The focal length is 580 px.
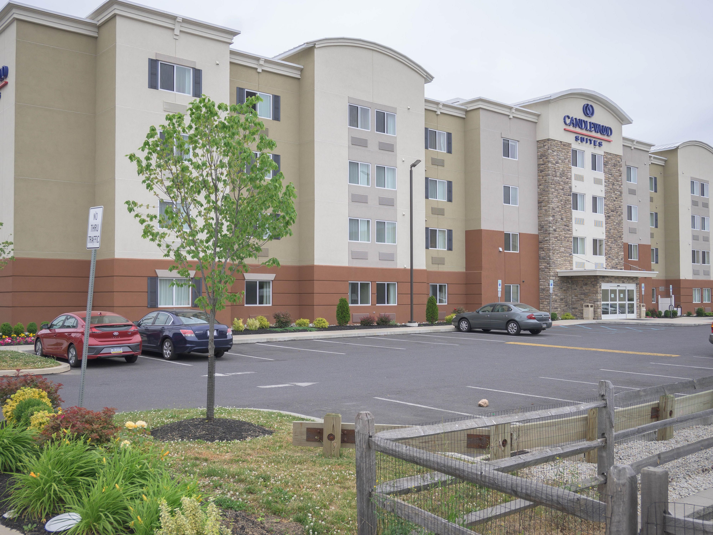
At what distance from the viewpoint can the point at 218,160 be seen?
8.77m

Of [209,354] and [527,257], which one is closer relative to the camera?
[209,354]

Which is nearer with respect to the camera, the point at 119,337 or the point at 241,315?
the point at 119,337

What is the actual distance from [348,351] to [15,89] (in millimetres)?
17860

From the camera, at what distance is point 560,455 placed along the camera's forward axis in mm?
5062

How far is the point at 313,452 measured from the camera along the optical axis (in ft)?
23.0

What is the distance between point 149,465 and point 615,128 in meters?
48.2

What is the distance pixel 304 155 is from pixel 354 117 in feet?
12.3

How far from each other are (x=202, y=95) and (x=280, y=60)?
1053 inches

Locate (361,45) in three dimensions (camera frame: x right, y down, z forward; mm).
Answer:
(272, -12303, 32406)

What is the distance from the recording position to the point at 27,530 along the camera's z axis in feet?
14.9

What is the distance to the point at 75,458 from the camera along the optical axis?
5105 millimetres

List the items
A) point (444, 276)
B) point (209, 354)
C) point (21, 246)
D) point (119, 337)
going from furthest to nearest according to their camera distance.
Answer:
point (444, 276), point (21, 246), point (119, 337), point (209, 354)

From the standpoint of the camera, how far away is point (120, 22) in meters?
25.0

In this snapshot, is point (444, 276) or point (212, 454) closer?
point (212, 454)

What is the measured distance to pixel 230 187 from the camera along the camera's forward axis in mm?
11930

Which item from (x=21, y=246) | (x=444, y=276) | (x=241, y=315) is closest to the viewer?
(x=21, y=246)

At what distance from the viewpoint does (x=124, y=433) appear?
698cm

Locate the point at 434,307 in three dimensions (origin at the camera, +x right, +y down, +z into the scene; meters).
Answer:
(4.52, 2.35, 34.03)

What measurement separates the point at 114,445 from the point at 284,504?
5.85ft

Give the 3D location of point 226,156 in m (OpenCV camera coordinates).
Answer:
(-1.88, -1.60, 8.47)

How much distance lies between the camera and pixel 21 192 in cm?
2472

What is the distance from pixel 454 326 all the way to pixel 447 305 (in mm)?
7128
